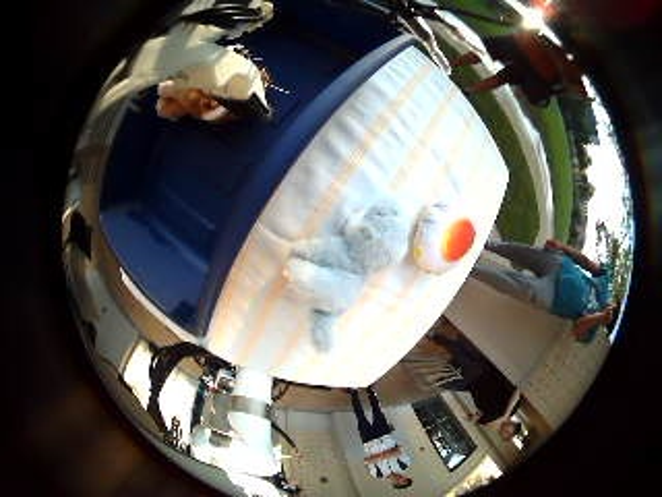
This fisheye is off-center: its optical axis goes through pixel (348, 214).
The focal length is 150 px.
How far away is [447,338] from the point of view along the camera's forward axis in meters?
1.263

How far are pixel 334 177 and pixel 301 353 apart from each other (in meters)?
0.309

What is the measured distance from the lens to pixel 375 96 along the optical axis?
16.8 cm

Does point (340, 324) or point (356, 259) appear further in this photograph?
point (340, 324)

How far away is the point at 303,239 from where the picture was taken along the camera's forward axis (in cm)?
19.2

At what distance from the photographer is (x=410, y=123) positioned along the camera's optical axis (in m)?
0.187

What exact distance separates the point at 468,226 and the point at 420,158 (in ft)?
0.386

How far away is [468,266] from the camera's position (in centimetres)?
28.5

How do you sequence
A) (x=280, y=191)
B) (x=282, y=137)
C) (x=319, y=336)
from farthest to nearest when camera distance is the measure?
(x=280, y=191) > (x=319, y=336) > (x=282, y=137)

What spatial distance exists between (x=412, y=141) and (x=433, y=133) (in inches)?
1.86

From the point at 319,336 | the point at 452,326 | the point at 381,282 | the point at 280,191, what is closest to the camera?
the point at 319,336

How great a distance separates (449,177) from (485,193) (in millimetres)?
126

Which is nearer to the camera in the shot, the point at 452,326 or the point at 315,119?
the point at 315,119

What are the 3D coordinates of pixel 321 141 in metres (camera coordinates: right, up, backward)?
(-0.028, 0.105, -0.170)

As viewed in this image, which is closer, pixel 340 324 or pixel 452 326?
pixel 340 324

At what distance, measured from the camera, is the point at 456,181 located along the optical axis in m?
0.226

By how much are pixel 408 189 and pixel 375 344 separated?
0.302 meters

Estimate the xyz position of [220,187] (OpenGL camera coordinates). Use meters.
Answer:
(-0.149, 0.050, -0.150)

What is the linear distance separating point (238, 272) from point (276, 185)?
162mm

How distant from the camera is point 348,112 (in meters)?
0.168

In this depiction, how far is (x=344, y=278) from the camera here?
140 mm

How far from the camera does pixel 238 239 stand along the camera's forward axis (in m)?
0.087

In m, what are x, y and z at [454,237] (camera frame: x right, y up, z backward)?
(0.140, -0.010, -0.174)
